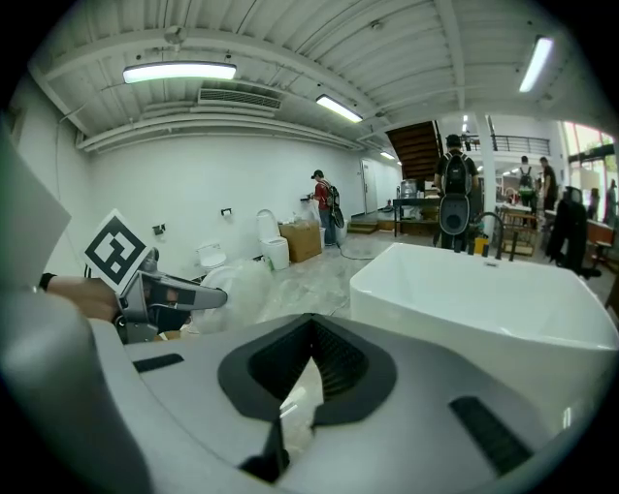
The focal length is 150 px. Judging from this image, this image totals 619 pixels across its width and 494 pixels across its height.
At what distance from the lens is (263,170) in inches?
101.54

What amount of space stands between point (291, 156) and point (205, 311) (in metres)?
3.428

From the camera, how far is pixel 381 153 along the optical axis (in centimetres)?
445.7

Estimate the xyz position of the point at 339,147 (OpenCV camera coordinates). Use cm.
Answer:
(86.1, -291.3, 374.8)

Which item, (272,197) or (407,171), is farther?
(407,171)

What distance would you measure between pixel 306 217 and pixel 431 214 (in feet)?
9.380

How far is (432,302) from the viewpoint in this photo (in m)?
0.869

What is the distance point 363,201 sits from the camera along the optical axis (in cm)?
484.8

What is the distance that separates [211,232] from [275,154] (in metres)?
1.954

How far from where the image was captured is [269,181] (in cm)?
269.4

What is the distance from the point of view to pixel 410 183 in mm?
3531

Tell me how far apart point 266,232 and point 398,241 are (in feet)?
8.438

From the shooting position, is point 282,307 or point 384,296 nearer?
point 384,296

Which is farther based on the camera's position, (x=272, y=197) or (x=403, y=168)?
(x=403, y=168)

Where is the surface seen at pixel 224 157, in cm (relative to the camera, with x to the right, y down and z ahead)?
(-147.2, -154.5, 209.2)

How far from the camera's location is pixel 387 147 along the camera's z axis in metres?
4.018

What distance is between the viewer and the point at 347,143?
349.2 cm

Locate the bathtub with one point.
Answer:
(484, 295)
